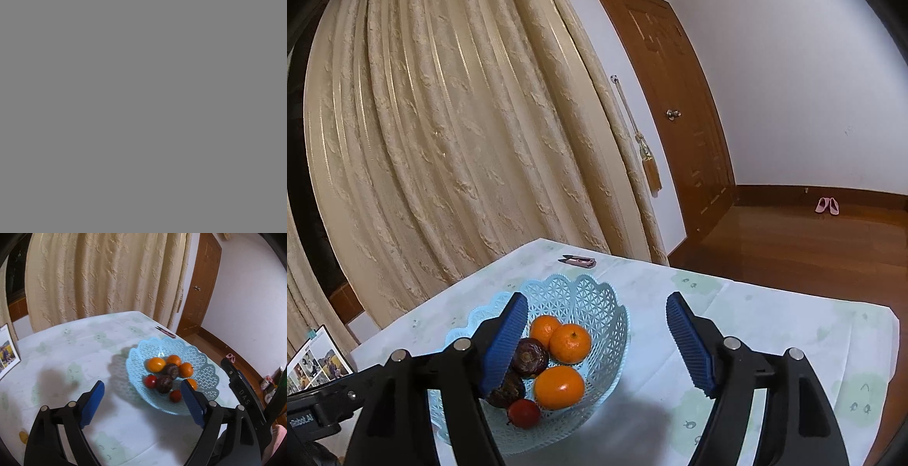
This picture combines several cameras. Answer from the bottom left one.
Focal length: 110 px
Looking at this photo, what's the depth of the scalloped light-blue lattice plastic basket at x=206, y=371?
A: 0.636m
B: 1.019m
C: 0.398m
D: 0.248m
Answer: D
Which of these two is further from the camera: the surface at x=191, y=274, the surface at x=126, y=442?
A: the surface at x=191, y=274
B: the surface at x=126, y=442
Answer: A
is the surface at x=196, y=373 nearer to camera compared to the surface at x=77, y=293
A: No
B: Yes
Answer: B
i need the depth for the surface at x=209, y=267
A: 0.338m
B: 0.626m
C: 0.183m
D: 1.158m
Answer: D
